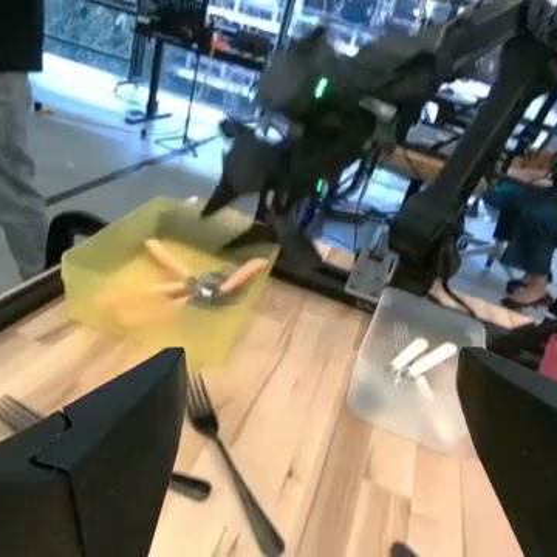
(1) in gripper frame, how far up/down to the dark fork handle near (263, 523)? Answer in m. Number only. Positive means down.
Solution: 0.234
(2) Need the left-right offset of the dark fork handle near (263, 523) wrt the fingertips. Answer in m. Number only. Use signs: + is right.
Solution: -0.021
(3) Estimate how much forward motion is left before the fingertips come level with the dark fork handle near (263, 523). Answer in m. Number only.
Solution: 0.186
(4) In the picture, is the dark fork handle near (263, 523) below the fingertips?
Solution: yes
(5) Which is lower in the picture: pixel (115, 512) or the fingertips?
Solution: pixel (115, 512)
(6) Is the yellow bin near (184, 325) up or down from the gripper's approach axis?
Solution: down
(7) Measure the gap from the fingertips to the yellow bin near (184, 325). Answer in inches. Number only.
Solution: 15.4
